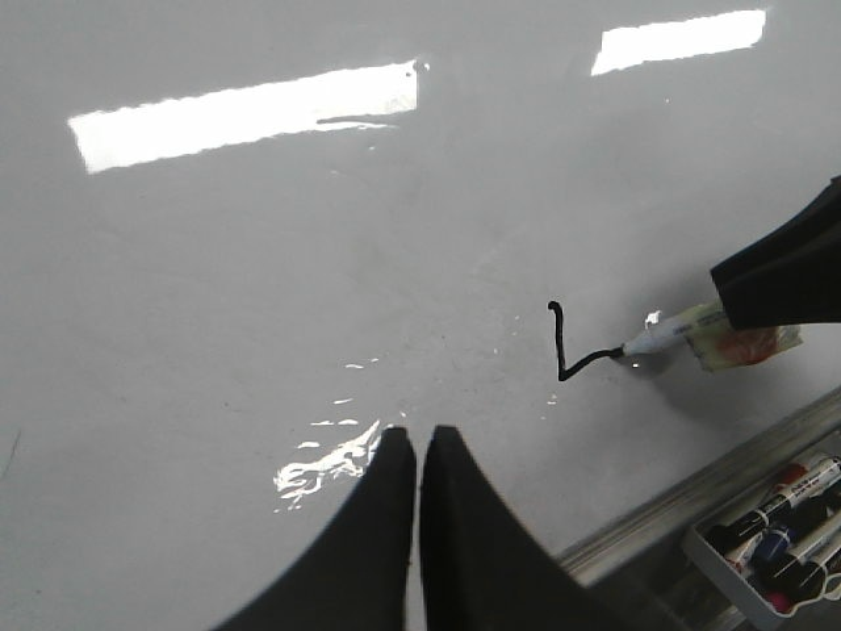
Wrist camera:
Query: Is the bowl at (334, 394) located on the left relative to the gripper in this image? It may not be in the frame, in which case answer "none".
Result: none
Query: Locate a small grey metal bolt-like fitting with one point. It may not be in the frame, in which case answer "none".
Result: none
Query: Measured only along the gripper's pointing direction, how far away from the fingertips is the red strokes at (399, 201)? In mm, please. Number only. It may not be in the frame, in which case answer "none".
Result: none
